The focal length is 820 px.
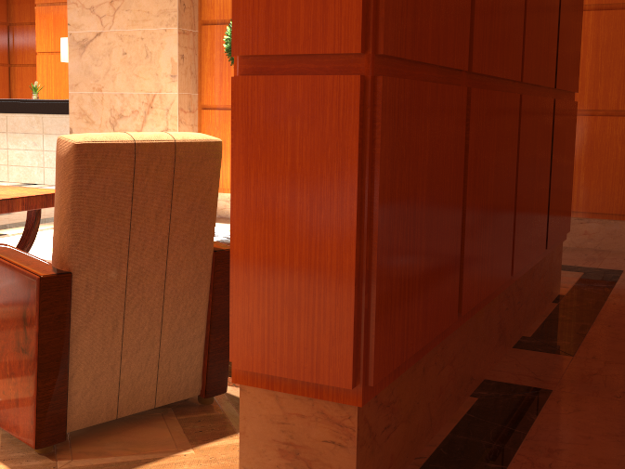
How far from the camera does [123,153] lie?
2389 mm

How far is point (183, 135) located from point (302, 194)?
28.3 inches

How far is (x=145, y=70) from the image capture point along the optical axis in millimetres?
7787

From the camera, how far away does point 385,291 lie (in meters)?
2.05

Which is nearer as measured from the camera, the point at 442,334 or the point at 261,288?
the point at 261,288

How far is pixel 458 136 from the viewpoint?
2537 millimetres

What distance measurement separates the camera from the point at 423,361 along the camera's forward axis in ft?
8.24

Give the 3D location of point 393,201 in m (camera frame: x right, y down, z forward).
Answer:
(0.20, -0.08, 2.05)

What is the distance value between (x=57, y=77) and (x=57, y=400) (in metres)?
12.2

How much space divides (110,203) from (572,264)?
168 inches

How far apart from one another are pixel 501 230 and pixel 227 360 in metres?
1.15

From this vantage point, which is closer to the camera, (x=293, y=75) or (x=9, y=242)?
(x=293, y=75)

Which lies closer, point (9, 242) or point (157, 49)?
point (9, 242)

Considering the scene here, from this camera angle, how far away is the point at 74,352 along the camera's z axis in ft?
8.01

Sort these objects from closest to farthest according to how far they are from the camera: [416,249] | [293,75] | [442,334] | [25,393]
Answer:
1. [293,75]
2. [416,249]
3. [25,393]
4. [442,334]

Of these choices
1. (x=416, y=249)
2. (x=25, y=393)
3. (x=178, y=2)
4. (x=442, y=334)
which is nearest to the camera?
(x=416, y=249)

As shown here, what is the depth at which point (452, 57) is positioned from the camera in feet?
7.93

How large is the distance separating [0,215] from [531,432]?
20.9ft

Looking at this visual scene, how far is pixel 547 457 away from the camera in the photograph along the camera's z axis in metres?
2.55

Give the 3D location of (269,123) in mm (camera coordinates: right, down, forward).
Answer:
(-105, -271, 2006)

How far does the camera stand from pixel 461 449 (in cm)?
259

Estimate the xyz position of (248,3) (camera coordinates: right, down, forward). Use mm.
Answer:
(-156, -563, 1990)

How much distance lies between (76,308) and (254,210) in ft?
2.33
